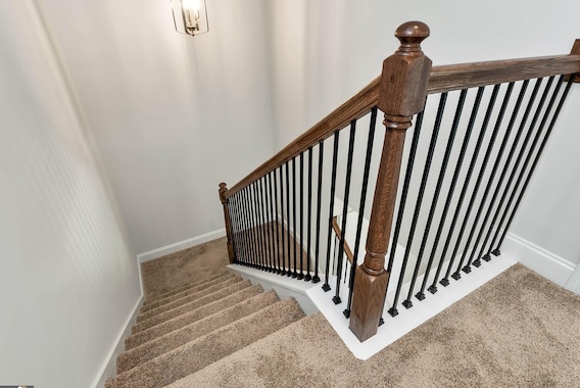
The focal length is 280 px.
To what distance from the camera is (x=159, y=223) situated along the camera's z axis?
3.78m

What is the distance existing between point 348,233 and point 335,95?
5.42 ft

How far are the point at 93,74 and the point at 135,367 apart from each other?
2.72 m

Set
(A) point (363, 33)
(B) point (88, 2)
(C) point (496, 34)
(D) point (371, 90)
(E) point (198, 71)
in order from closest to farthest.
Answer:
1. (D) point (371, 90)
2. (C) point (496, 34)
3. (A) point (363, 33)
4. (B) point (88, 2)
5. (E) point (198, 71)

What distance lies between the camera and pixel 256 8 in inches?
127

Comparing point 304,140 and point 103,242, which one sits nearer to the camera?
point 304,140

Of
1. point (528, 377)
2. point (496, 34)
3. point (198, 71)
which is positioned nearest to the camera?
point (528, 377)

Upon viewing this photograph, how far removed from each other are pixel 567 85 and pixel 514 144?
1.08 feet

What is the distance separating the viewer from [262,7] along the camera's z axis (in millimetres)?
3257

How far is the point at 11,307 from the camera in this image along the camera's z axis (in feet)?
3.41

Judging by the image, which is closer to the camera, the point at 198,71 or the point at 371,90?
the point at 371,90

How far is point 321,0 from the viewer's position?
2.48 metres

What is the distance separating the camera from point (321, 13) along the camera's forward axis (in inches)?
99.6

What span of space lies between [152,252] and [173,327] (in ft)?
6.85

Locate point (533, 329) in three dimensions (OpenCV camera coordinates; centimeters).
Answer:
(107, 59, 120)

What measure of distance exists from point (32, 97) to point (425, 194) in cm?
259

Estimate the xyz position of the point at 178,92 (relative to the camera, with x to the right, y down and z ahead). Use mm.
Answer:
(-1306, -1192, 3226)

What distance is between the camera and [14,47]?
150 centimetres

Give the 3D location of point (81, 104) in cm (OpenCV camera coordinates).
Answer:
(-210, -90, 279)

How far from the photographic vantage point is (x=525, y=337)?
1168 millimetres

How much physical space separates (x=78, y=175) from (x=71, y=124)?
479 mm

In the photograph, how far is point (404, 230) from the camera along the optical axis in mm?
2413

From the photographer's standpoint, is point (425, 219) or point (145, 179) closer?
point (425, 219)
